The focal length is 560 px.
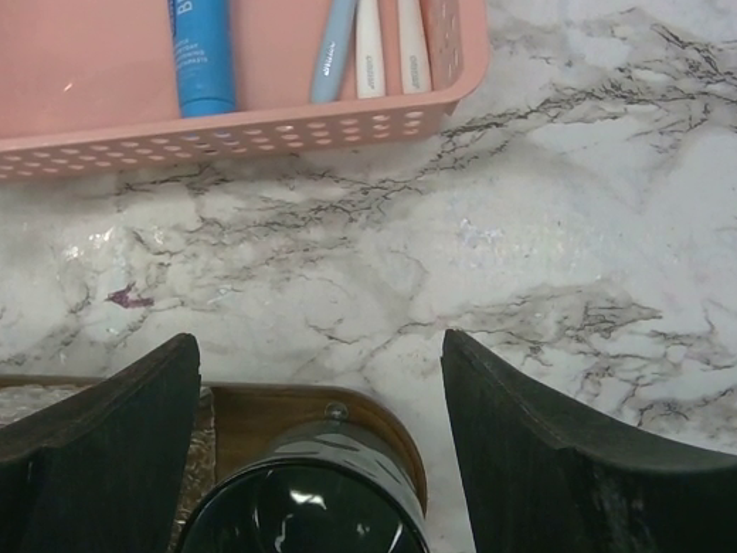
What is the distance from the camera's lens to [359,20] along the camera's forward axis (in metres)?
0.297

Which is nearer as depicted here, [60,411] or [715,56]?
[60,411]

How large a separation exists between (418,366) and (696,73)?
216mm

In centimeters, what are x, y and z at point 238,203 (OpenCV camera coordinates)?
(-7.3, -4.1, 30.7)

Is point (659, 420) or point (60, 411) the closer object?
point (60, 411)

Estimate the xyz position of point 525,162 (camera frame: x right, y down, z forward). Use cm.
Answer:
(8.4, -6.1, 30.2)

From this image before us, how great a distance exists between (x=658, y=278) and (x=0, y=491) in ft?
1.005

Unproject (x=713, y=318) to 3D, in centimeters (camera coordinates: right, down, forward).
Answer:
(17.9, 2.2, 29.5)

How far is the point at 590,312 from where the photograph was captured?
0.976ft

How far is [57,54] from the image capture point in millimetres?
312

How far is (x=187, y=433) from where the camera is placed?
13.3cm

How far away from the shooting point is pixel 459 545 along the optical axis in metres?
0.294

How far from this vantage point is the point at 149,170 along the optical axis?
0.310 meters

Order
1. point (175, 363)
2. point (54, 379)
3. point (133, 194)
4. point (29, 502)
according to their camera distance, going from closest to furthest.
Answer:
point (29, 502) → point (175, 363) → point (54, 379) → point (133, 194)

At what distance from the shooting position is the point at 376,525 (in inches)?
10.17

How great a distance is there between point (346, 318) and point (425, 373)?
52 mm

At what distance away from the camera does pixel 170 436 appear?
0.121 meters

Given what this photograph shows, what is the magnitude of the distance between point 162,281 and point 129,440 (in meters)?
0.222

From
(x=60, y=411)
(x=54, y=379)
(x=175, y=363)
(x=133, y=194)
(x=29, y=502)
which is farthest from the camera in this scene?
(x=133, y=194)

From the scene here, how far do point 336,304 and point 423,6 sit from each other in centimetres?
16.7

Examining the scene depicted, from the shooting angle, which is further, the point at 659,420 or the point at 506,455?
the point at 659,420

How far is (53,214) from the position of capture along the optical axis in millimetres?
311

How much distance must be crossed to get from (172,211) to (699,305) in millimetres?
288
